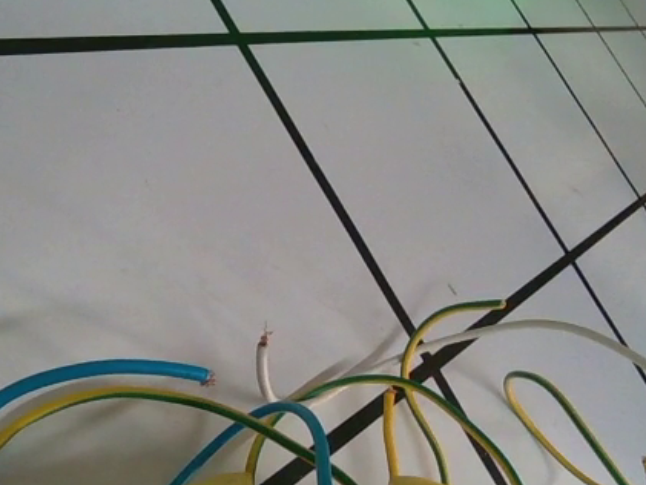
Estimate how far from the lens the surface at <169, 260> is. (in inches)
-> 5 inches.
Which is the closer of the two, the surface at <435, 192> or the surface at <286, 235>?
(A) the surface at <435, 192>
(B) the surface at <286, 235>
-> B
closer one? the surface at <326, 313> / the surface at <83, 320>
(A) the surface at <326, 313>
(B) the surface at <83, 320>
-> B
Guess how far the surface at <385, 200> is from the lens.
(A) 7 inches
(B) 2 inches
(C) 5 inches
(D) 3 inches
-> A
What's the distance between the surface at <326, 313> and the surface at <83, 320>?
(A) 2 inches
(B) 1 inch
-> A
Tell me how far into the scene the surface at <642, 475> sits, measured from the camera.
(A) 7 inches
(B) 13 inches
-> A
